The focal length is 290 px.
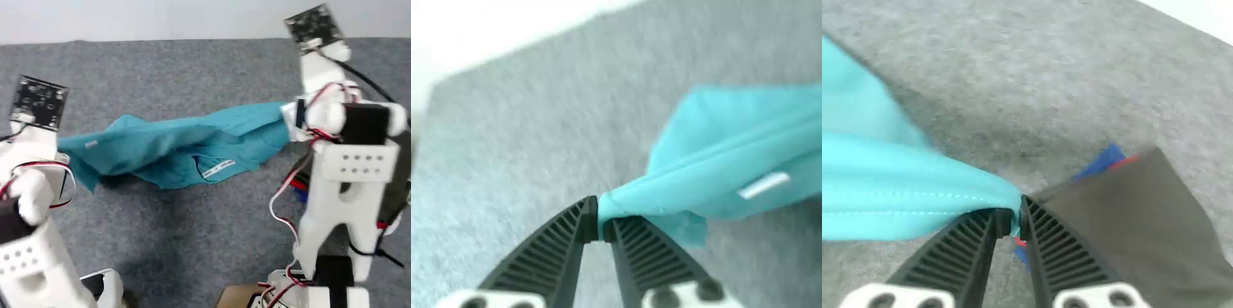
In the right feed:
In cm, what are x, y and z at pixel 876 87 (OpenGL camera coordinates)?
(-15.5, 6.7, -30.5)

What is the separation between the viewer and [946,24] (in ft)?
1.120

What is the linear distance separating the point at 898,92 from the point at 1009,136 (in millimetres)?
130

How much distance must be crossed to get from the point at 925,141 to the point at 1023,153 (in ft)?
0.353

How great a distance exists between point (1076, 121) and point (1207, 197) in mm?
195

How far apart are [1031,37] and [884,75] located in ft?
0.574

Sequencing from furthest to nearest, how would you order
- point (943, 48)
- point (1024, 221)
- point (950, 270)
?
point (943, 48) > point (1024, 221) > point (950, 270)

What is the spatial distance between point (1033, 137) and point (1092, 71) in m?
0.117

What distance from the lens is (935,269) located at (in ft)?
0.279

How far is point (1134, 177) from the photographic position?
0.956 ft

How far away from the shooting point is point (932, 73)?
0.328 m

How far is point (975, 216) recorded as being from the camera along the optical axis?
0.380ft

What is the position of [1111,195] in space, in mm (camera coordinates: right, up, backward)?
(84, -43, -283)

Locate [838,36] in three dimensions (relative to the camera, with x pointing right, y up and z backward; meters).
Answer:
(-0.201, 0.124, -0.315)

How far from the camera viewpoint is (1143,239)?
274 mm

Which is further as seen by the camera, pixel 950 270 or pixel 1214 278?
pixel 1214 278

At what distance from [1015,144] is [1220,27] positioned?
13.09 inches

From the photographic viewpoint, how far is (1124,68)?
37.9 cm

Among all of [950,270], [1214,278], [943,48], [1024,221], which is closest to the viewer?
[950,270]

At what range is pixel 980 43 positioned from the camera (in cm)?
34.6

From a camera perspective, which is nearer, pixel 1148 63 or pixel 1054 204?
pixel 1054 204

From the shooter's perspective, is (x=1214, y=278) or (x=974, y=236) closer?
(x=974, y=236)

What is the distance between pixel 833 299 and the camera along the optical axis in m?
0.275
